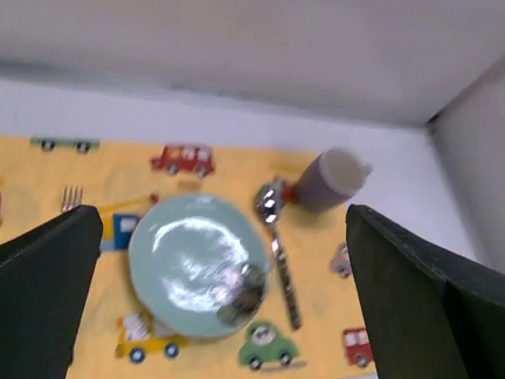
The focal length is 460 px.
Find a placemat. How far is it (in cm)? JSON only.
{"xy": [20, 179], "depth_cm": 57.6}
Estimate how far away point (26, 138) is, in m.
0.606
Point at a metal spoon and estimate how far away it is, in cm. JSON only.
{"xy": [267, 202], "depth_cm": 70.8}
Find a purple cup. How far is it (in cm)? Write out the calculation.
Location: (332, 179)
Edge pixels: (307, 209), (353, 154)
Size in pixels = sqrt((353 - 307)**2 + (209 - 154)**2) = 72 px
Physical size ~ 11.1 cm
Depth = focal length * physical size / size in pixels = 460 * 11.1 / 72 = 70.9 cm
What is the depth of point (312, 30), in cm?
71.2
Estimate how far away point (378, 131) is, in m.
0.924
